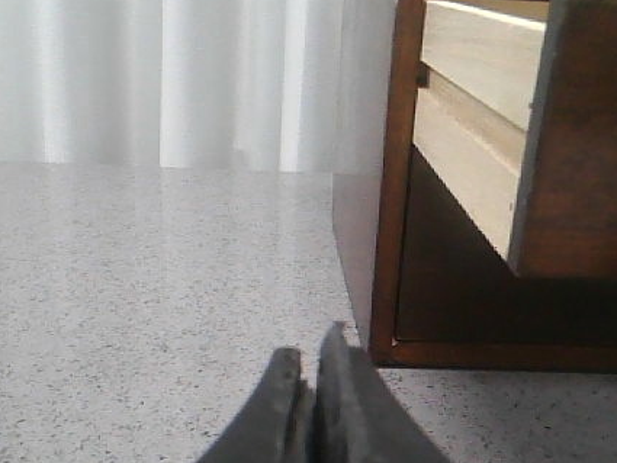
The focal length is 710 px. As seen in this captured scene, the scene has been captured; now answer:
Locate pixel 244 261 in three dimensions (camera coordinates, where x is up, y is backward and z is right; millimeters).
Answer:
(-21, -496, -44)

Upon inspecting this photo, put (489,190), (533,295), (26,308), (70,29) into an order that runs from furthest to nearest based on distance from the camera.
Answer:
(70,29) → (26,308) → (533,295) → (489,190)

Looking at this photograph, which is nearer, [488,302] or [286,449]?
[286,449]

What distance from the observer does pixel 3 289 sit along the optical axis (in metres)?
0.433

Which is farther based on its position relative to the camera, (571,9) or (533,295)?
(533,295)

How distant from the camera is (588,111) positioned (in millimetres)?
168

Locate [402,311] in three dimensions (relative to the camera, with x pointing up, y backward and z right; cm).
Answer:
(-3.9, -34.5, 4.6)

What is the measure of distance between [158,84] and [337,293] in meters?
0.391

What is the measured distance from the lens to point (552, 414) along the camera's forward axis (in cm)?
32.0

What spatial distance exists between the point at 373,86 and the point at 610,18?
0.684 feet

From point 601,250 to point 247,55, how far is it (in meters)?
0.596

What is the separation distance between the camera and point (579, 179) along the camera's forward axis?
17.3 cm

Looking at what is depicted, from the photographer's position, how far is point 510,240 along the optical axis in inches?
7.33

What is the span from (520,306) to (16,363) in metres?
0.246

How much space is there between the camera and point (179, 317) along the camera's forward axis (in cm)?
40.3

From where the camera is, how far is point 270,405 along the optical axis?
103mm

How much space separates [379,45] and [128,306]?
0.205 m

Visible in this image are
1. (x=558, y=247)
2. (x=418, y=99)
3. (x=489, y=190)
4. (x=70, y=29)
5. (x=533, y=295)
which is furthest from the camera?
(x=70, y=29)

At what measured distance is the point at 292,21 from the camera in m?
0.722

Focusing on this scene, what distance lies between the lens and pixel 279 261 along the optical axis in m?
0.498

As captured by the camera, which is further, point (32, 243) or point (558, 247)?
point (32, 243)

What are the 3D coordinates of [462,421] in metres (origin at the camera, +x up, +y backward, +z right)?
(-0.083, -0.311, 0.067)

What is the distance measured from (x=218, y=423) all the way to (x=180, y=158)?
50.2 cm
